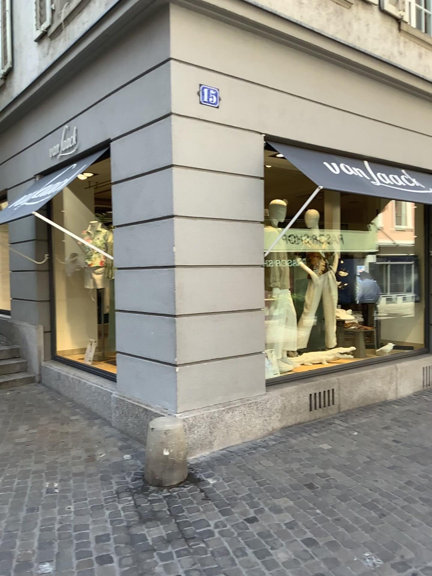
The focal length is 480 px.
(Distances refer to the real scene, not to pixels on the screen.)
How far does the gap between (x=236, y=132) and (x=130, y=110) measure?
0.97 meters

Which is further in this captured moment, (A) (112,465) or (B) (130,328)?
(B) (130,328)

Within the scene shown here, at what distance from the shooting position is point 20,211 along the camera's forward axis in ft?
15.2

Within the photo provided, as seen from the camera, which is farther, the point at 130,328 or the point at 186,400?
the point at 130,328

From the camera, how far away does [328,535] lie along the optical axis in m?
2.86

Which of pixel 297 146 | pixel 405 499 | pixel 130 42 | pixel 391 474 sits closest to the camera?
pixel 405 499

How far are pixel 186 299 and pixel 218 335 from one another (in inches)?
18.0

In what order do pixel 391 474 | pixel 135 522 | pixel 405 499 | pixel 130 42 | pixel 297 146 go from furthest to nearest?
pixel 297 146 → pixel 130 42 → pixel 391 474 → pixel 405 499 → pixel 135 522

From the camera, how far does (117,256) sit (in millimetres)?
4617

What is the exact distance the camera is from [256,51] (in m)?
4.36

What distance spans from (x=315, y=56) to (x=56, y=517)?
15.0 ft

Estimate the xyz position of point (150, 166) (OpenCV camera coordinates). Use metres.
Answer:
(-0.56, -1.01, 4.05)

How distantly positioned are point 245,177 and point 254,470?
8.12ft

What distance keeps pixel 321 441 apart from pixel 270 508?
1290 mm

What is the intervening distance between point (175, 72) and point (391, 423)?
3.86m

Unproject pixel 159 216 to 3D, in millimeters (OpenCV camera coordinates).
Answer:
(-472, -580, 3959)

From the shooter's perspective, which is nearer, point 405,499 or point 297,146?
point 405,499

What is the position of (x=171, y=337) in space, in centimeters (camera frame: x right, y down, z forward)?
(-38, 42, 394)

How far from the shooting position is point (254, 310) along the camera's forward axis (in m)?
4.41

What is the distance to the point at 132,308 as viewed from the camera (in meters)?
4.38

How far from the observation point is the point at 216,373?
416 cm

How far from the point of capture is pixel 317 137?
471cm

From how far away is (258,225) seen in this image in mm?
4422
